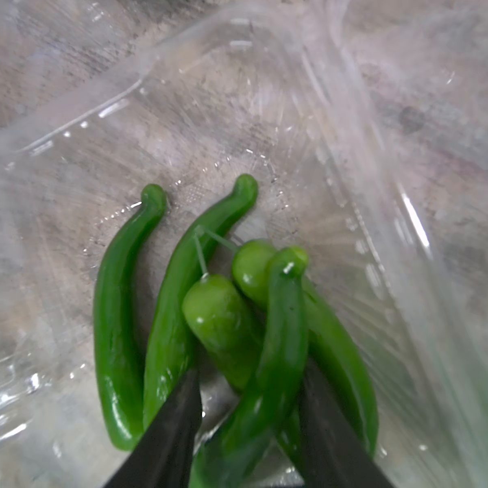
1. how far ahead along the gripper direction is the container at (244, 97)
75 mm.
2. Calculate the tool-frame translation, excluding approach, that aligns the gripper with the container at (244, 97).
2 mm left, 84 mm up.
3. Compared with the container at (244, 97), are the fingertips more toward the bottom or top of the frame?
Bottom.
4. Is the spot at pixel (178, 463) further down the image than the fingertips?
Yes.
